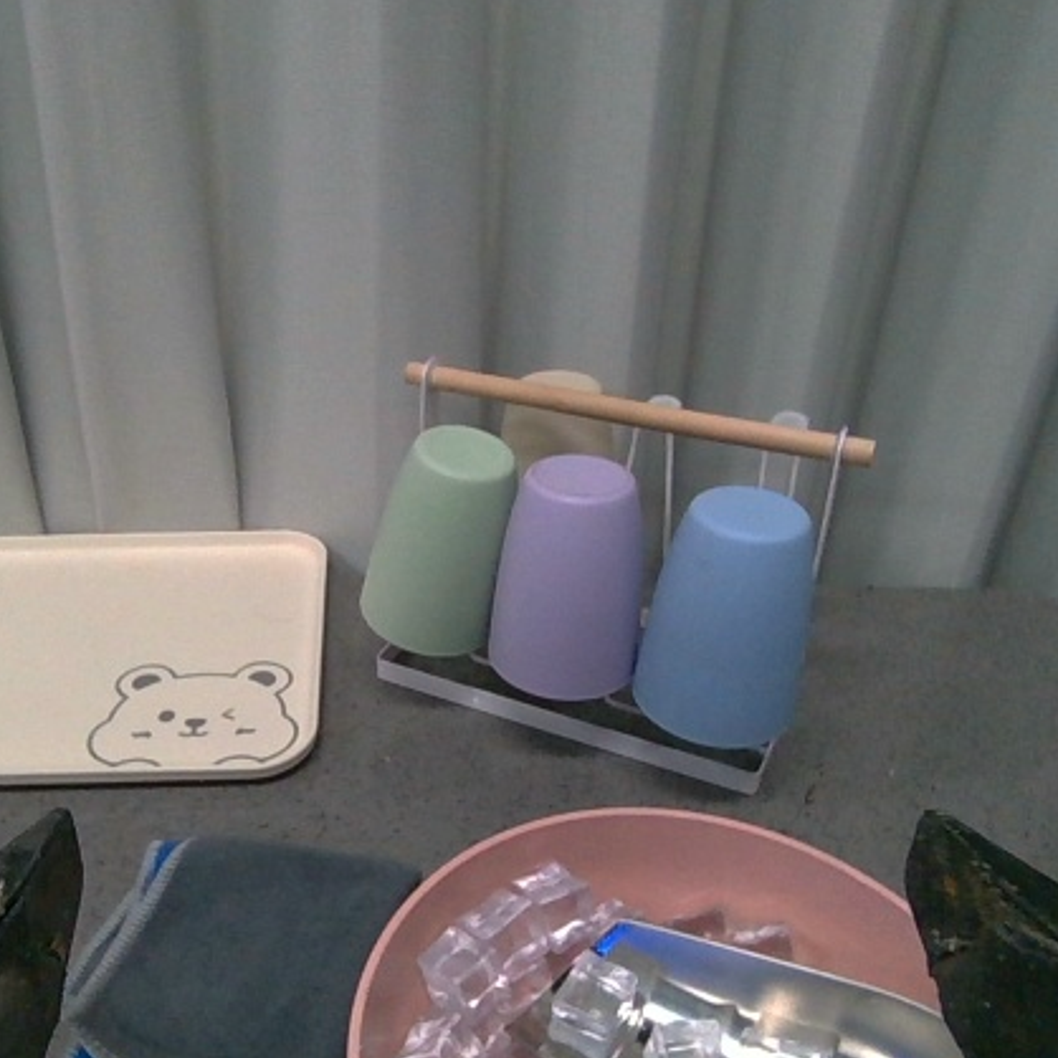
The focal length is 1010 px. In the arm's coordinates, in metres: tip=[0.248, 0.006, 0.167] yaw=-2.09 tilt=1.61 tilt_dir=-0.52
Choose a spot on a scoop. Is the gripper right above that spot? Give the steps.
Scoop: at (770, 1039)
Where the gripper would land: below the picture
Error right in the picture ~ 0.100 m
Error up in the picture ~ 0.130 m
Picture right, in the arm's axes = (cos(yaw), sin(yaw)) = (cos(-2.09), sin(-2.09)) = (-0.496, -0.868)
Picture up, in the arm's axes = (-sin(yaw), cos(yaw)) = (0.868, -0.496)
Move = error right * picture right + error up * picture up = 0.100 * (-0.496, -0.868) + 0.130 * (0.868, -0.496) = (0.063, -0.151) m
Goal = tip + move = (0.248, 0.006) + (0.063, -0.151) = (0.311, -0.145) m
Distance to move = sqrt(0.063**2 + (-0.151)**2) = 0.164 m
Lined up (within 0.02 m)? 0.164 >= 0.02, so no
